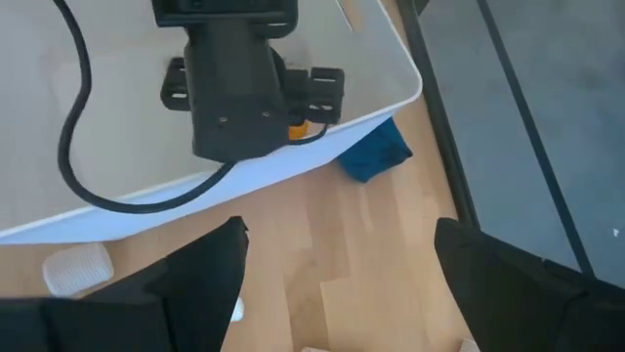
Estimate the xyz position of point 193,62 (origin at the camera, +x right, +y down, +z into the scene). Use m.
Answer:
(-0.067, -0.064, 0.180)

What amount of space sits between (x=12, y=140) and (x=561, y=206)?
81.05 inches

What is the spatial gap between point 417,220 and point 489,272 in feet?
1.402

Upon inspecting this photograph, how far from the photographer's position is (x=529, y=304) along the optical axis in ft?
0.212

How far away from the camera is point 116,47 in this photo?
452 mm

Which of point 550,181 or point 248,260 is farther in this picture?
point 550,181

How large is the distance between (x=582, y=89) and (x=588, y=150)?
1.295ft

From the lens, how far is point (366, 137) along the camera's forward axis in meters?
0.446

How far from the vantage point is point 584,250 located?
155.2 cm

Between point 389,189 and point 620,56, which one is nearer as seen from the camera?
point 389,189

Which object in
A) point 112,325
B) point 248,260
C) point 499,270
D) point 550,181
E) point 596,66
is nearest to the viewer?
point 112,325

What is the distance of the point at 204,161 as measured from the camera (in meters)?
0.436

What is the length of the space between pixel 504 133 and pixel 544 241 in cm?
56.8

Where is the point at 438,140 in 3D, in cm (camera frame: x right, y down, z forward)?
(21.2, -5.7, 52.3)

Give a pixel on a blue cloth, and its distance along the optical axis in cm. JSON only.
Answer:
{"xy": [374, 154], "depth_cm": 44.9}

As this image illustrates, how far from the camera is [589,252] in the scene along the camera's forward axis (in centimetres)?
155.6

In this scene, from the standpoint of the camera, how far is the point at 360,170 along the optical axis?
1.498 feet

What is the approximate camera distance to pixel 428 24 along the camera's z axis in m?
1.736
